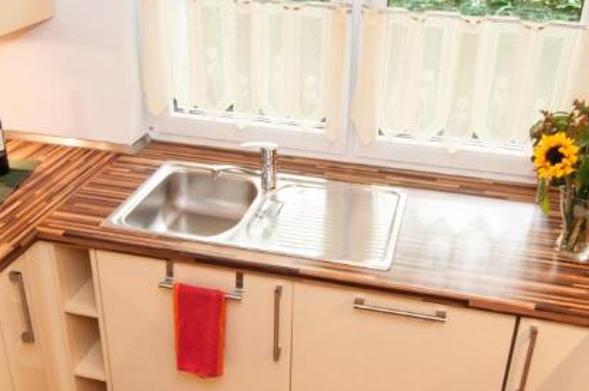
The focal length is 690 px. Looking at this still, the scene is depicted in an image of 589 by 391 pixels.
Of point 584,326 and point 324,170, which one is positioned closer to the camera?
point 584,326

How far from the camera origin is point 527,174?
7.40ft

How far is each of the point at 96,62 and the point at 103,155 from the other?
1.06 feet

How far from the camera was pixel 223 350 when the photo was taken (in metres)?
1.98

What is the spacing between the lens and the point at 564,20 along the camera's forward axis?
80.4 inches

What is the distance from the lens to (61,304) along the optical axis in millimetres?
2072

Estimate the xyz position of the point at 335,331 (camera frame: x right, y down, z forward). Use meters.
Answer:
(0.11, 0.37, 1.86)

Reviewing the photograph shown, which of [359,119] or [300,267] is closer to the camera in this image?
[300,267]

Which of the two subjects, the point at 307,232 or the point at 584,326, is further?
the point at 307,232

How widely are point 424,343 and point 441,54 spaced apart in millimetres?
907

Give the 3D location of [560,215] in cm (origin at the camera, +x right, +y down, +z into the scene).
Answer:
(81, 6, 208)

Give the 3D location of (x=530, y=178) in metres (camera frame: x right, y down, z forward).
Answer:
(0.78, -0.06, 2.26)

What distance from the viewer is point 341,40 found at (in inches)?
85.7

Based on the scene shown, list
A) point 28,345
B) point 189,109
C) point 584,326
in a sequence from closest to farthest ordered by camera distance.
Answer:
point 584,326, point 28,345, point 189,109

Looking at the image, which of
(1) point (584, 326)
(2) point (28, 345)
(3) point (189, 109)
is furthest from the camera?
(3) point (189, 109)

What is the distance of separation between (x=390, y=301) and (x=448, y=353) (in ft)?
0.69

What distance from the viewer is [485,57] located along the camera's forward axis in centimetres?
210

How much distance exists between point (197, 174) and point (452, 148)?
0.86 meters

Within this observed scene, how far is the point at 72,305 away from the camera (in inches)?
82.1

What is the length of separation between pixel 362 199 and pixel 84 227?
33.4 inches

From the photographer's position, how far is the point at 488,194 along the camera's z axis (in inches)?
87.0

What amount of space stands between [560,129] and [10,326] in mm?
1564

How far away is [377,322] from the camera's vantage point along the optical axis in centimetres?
181
